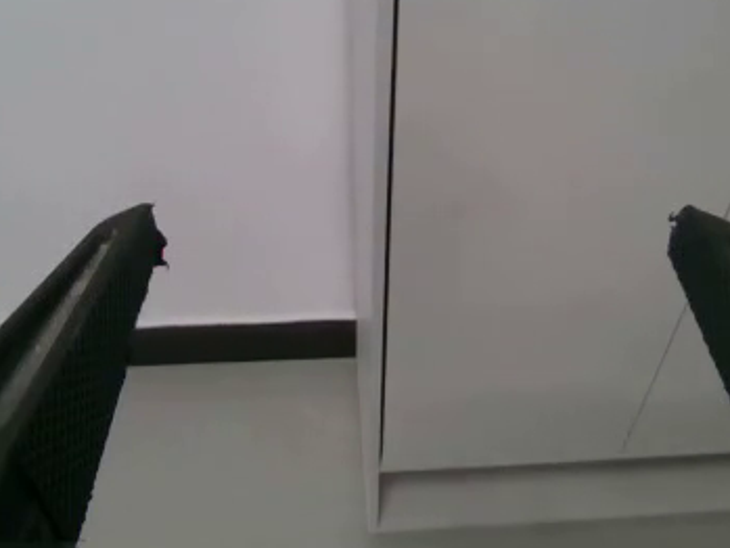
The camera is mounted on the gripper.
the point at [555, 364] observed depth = 64.2 centimeters
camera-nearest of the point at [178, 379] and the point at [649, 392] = The point at [649, 392]
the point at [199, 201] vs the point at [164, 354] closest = The point at [199, 201]
